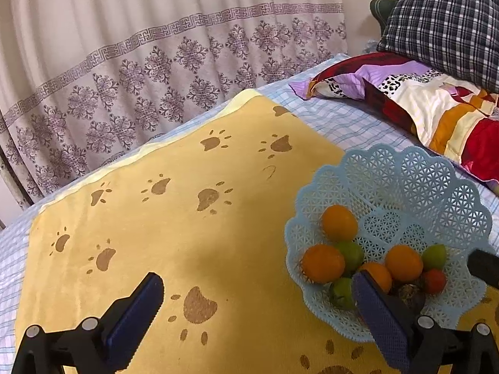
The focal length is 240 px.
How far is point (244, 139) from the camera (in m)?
0.43
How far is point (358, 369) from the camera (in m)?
0.15
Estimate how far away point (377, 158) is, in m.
0.25
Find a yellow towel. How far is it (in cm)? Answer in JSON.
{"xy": [233, 351], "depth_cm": 19.1}
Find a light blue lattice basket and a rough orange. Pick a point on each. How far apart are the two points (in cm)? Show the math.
Light blue lattice basket: pixel (407, 196), depth ≈ 23.9 cm
Rough orange: pixel (322, 263), depth ≈ 19.3 cm
Difference in the image plane ≈ 13.7 cm
Depth difference = 23.9 - 19.3 = 4.6 cm
Total distance = sqrt(difference in the image plane^2 + depth difference^2) = sqrt(13.7^2 + 4.6^2) = 14.5 cm
